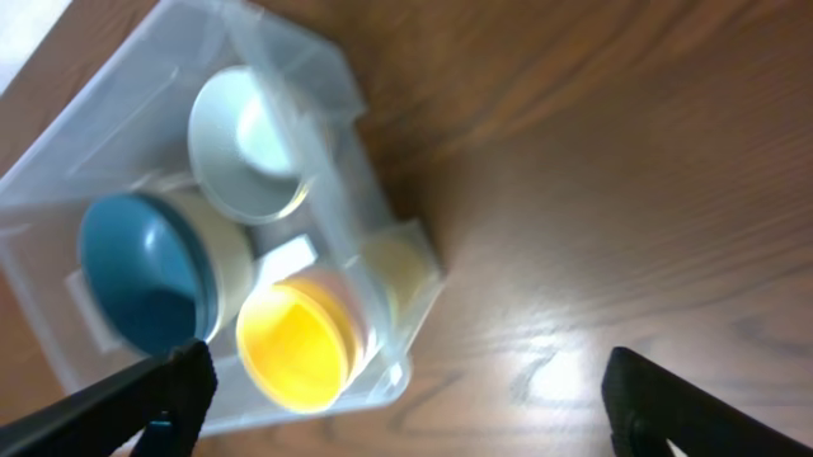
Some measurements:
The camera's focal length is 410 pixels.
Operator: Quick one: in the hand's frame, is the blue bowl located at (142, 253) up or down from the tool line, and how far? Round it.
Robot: For the arm to point straight at the blue bowl located at (142, 253), its up/down shift in the gripper's own frame is 14 cm down.
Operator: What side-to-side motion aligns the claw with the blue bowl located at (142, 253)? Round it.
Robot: Just about 28 cm left.
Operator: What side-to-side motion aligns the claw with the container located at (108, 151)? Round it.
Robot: Just about 27 cm left.
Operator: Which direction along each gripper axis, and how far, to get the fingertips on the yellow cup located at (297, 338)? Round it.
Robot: You'd move 7 cm left, 10 cm down and 14 cm forward.
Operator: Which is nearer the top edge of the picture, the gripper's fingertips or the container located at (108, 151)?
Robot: The container located at (108, 151) is closer to the top edge than the gripper's fingertips.
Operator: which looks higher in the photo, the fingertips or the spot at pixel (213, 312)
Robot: The spot at pixel (213, 312) is higher in the photo.
